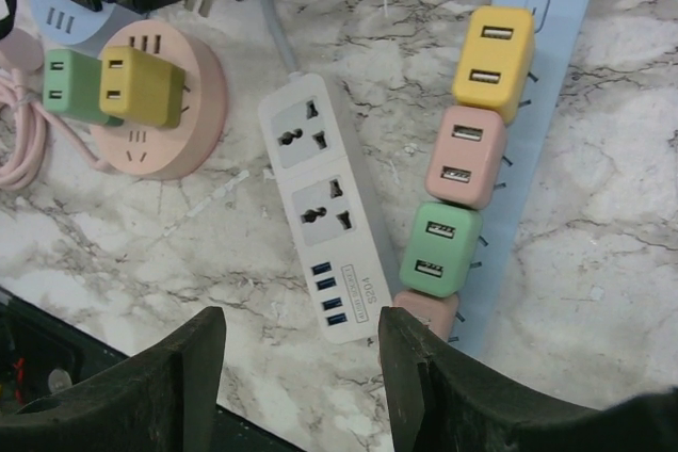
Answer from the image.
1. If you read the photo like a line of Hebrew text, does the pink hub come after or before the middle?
after
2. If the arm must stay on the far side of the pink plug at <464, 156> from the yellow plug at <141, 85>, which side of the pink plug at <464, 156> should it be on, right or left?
right
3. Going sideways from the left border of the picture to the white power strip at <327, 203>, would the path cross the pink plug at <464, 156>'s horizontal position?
no
